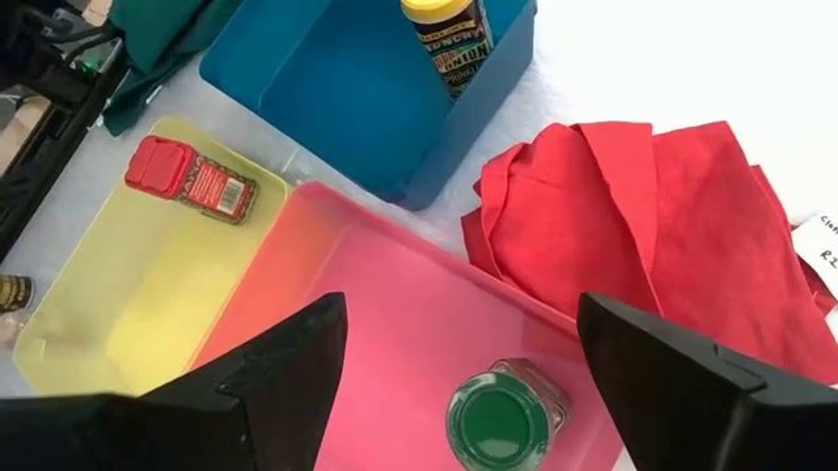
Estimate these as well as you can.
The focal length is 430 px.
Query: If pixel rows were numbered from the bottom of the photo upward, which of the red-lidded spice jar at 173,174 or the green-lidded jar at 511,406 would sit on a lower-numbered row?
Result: the green-lidded jar
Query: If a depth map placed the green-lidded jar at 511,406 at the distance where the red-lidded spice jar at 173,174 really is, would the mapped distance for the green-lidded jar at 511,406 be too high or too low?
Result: too high
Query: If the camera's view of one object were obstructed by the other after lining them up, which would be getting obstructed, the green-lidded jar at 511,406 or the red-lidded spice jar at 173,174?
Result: the red-lidded spice jar
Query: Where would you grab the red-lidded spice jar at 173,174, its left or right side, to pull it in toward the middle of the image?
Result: right
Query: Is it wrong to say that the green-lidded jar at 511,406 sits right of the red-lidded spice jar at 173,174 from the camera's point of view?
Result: no
